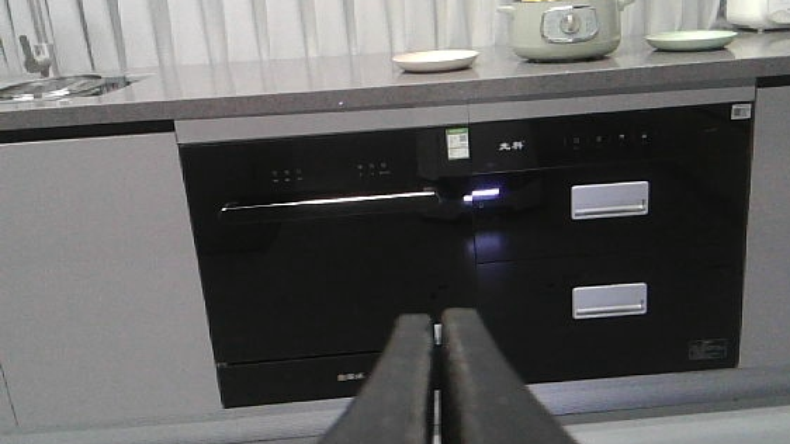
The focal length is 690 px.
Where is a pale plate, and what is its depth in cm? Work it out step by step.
Location: (435, 59)
Opposite edges: (395, 63), (477, 58)
Size in pixels = sqrt((477 - 395)^2 + (63 - 58)^2) = 82 px
Physical size ≈ 17.9 cm
Distance = focal length * physical size / size in pixels = 690 * 17.9 / 82 = 150.6 cm
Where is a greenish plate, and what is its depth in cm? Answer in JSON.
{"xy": [692, 40], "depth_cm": 151.5}
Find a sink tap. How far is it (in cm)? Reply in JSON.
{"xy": [41, 52], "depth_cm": 179.9}
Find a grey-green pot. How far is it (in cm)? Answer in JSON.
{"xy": [565, 30], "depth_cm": 146.7}
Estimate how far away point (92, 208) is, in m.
1.42
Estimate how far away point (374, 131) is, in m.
1.42
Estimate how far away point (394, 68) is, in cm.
164.3
